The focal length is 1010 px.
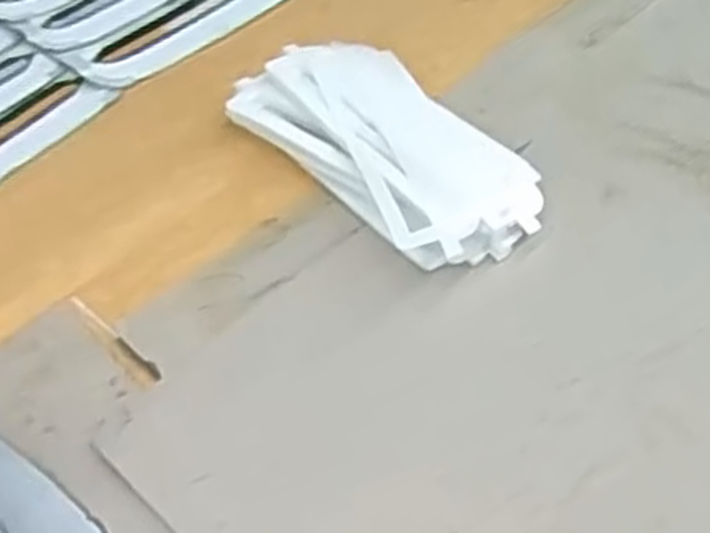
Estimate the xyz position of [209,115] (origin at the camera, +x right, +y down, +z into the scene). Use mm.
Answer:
(-84, -87, 591)

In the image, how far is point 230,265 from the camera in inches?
20.74

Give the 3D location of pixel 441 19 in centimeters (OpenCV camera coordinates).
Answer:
(5.4, -15.6, 64.0)

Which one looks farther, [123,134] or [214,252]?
[123,134]

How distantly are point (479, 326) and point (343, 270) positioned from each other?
78 mm

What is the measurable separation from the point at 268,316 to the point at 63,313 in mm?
105

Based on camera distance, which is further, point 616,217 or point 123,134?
point 123,134

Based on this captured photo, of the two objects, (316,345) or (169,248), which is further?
(169,248)

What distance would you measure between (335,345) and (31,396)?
144 mm

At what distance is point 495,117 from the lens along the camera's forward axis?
1.885 feet

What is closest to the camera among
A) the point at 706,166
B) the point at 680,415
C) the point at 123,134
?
the point at 680,415

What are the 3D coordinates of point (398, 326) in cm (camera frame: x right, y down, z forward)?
(2.0, 2.8, 47.8)

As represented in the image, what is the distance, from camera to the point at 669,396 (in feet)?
1.399

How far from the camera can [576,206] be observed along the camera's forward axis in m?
0.516

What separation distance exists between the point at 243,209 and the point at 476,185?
132mm

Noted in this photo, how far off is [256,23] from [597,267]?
0.958 feet

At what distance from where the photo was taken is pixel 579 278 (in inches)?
18.95

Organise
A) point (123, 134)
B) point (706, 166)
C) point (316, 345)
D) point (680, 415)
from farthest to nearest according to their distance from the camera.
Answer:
point (123, 134)
point (706, 166)
point (316, 345)
point (680, 415)

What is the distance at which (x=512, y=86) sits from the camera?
586 millimetres

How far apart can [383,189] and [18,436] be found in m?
0.205

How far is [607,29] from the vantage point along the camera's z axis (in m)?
0.610

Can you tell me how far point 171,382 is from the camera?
471 millimetres

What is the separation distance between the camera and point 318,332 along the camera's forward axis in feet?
1.577
